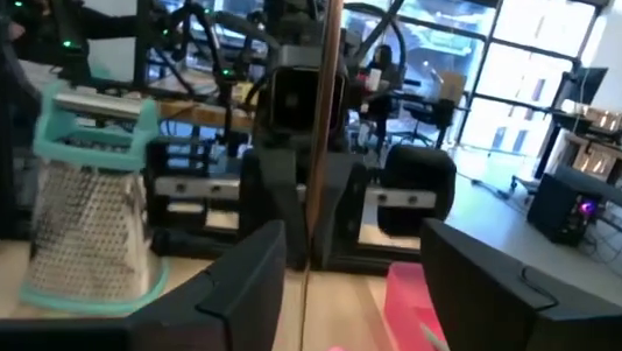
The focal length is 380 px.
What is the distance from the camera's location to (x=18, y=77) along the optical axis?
0.48 m

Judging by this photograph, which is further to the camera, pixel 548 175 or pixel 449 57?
pixel 449 57

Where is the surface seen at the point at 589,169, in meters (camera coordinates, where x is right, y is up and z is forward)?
(2.439, 0.051, 3.205)

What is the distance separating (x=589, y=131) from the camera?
3.28 m

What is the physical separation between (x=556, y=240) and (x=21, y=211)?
345.8 centimetres

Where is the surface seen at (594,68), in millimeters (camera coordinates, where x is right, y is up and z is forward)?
(2534, 957, 3268)

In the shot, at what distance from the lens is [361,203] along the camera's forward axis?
219mm

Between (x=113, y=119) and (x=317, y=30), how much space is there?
271 mm

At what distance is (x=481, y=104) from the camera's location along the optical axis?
15.243 feet

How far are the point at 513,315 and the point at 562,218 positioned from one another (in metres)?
3.46

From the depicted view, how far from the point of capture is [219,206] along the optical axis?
9.11 inches

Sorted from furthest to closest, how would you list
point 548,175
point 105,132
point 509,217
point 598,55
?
point 598,55
point 509,217
point 548,175
point 105,132

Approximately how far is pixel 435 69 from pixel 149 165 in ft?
15.19

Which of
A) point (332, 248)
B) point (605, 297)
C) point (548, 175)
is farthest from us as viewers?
point (548, 175)

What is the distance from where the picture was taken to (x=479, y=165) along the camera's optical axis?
449.1 cm

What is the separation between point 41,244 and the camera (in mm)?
432

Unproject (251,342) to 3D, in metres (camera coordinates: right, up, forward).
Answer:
(-0.011, -0.031, 0.072)

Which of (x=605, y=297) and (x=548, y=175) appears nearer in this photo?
(x=605, y=297)

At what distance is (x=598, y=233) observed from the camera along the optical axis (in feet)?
10.19

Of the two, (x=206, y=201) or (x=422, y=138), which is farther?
(x=422, y=138)

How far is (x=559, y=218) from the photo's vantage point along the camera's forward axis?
9.627ft

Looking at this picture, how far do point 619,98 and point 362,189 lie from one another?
15.242 feet

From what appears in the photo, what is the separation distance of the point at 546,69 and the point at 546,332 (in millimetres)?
5396
